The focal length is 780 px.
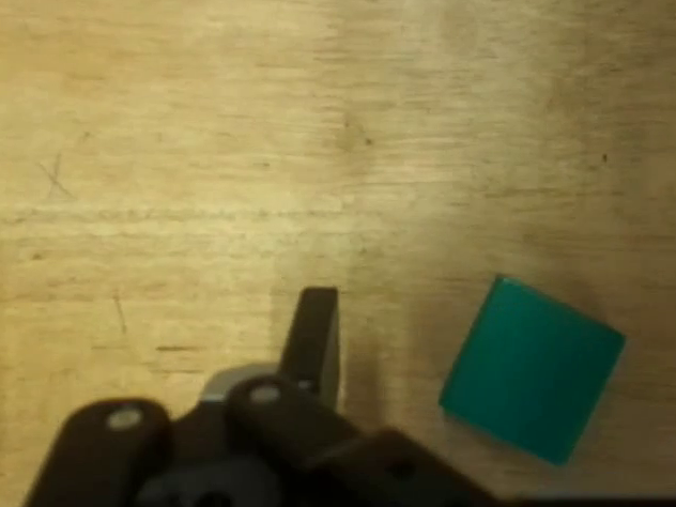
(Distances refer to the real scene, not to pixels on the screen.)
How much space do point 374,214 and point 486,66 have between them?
1.92 inches

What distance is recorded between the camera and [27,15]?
22.7 cm

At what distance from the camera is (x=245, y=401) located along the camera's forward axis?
116 millimetres

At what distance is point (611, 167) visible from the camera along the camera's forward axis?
7.70 inches

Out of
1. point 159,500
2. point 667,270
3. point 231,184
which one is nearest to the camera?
point 159,500

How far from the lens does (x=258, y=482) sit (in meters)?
0.12

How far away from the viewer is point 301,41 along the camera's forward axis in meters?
0.21

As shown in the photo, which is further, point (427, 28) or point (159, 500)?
point (427, 28)

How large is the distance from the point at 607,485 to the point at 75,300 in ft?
0.49

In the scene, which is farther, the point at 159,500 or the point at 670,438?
the point at 670,438

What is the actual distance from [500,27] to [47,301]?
0.14 metres

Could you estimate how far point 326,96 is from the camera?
21.0 centimetres

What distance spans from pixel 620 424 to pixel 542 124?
0.08m

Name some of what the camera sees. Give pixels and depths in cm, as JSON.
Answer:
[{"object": "small green cubic block", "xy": [533, 371], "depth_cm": 17.6}]

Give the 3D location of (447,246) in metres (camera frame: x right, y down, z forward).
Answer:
(0.029, -0.002, 0.205)

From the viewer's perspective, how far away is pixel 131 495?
97mm

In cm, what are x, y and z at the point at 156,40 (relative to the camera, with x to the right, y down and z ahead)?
(-5.0, -5.9, 22.0)

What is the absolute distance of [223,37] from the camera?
21.6 centimetres
